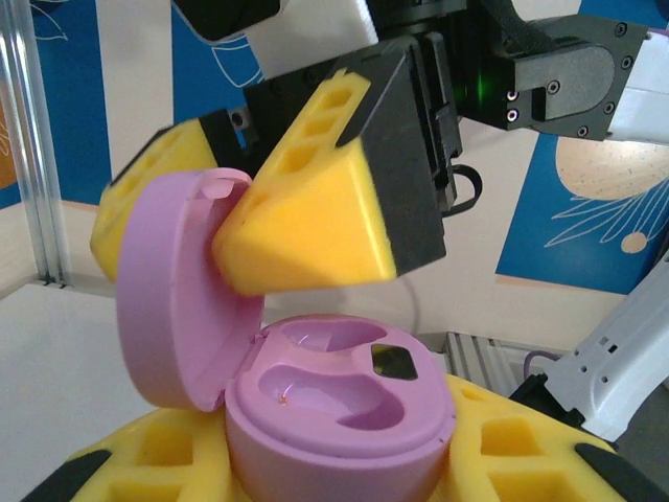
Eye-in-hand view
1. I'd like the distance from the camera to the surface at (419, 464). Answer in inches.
2.5 inches
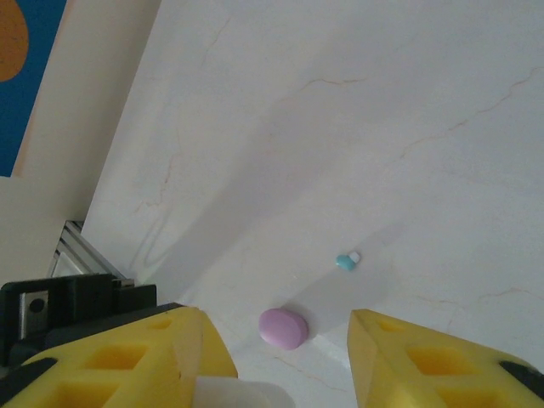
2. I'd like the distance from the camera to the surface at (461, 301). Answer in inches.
12.5 inches
